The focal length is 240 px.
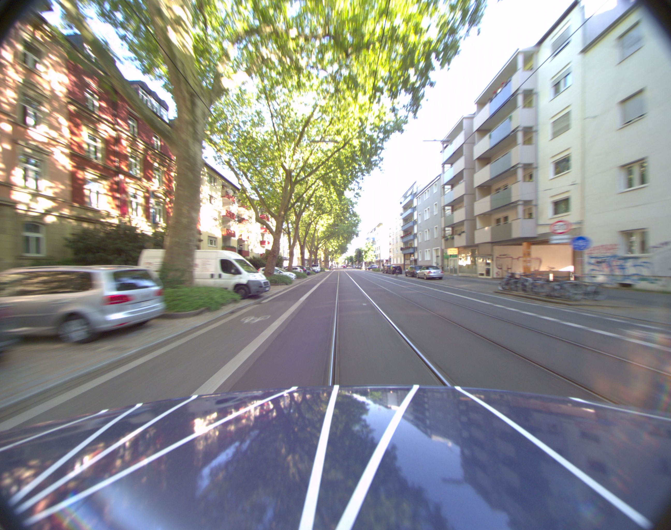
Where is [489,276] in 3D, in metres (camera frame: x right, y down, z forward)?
(16.53, 0.95, 25.42)

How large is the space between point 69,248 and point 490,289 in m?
26.1

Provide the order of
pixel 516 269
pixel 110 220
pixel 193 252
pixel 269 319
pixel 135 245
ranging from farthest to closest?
1. pixel 516 269
2. pixel 110 220
3. pixel 135 245
4. pixel 193 252
5. pixel 269 319

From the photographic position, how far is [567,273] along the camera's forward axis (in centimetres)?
1903

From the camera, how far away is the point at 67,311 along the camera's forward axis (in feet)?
15.7

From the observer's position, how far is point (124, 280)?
546cm

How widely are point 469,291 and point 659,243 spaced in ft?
26.9

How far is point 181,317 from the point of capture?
7.23 m

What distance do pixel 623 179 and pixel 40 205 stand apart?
3210 cm

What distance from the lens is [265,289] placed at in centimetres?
1209

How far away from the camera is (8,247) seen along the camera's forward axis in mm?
11703

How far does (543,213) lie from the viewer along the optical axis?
56.8 ft

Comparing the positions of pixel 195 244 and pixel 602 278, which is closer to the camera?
pixel 195 244

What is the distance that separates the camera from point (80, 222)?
50.8 feet

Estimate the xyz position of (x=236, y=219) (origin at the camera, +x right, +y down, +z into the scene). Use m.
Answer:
(-16.78, -8.04, 39.46)

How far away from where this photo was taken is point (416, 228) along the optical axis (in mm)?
46043

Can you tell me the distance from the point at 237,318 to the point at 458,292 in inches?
496

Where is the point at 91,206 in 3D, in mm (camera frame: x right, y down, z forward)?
(-18612, -4626, 17851)

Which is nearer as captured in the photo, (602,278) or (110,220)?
(602,278)

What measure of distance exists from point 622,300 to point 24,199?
29.7 meters

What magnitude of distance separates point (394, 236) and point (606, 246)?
51.2 m

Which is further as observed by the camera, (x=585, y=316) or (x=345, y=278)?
(x=345, y=278)

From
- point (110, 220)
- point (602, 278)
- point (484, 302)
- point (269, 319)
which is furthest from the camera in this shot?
point (110, 220)
